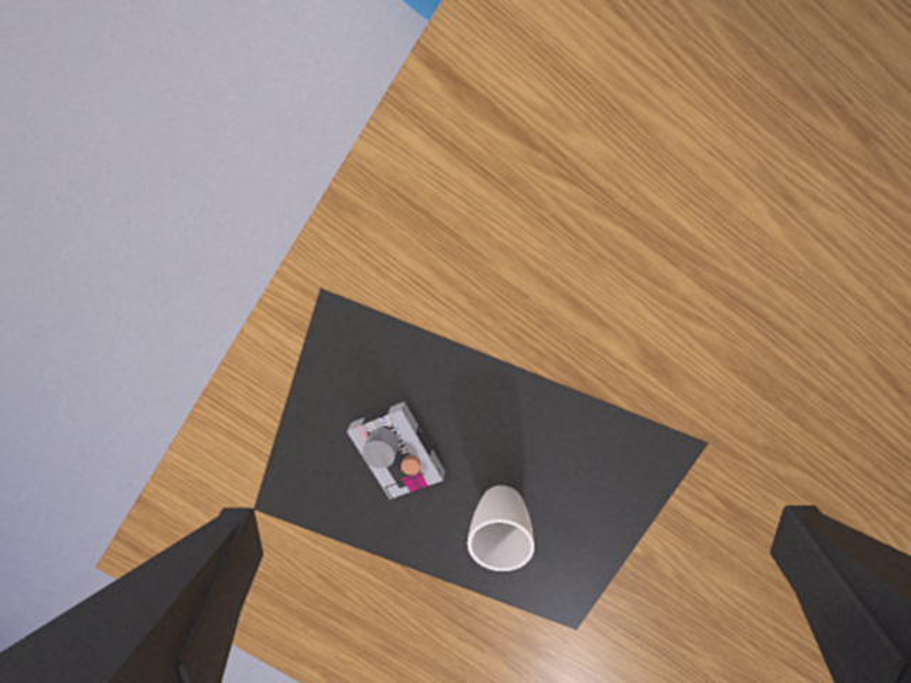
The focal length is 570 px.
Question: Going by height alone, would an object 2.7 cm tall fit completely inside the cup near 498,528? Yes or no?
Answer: yes

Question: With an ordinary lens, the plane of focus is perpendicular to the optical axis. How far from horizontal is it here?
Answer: 24 deg

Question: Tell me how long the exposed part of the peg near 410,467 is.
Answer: 0.6 cm

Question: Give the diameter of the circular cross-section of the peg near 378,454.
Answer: 2.3 cm

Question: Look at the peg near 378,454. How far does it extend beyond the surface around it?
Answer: 1.7 cm

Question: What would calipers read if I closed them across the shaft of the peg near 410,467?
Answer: 1.4 cm

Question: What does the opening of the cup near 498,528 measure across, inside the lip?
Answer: 4.2 cm

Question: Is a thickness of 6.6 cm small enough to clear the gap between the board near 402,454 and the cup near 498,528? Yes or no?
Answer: no

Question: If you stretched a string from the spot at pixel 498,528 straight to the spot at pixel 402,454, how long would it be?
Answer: 9.7 cm

